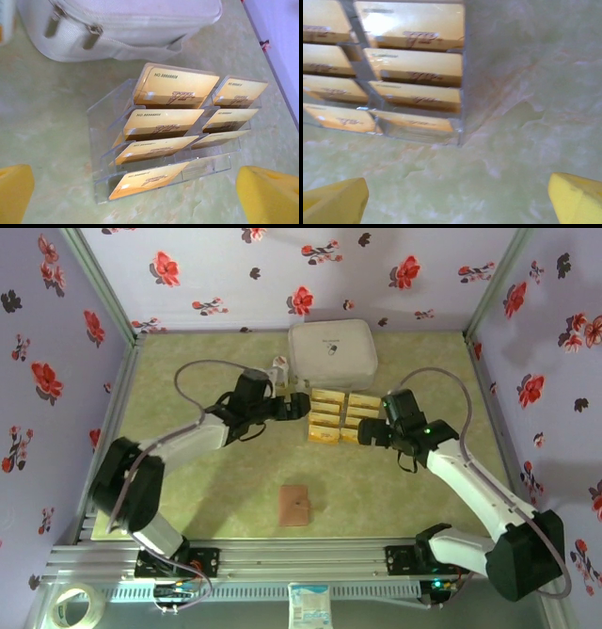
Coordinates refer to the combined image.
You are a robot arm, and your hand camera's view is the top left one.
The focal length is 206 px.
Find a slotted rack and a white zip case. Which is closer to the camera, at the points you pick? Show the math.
Slotted rack: at (101, 130), depth ~ 24.2 cm
White zip case: at (121, 0), depth ~ 19.3 cm
Depths: 19.3 < 24.2
Closer: white zip case
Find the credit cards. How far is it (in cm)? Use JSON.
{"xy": [174, 85], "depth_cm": 18.3}
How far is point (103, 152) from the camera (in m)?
0.232
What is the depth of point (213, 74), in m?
0.199
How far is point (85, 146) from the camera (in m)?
0.227
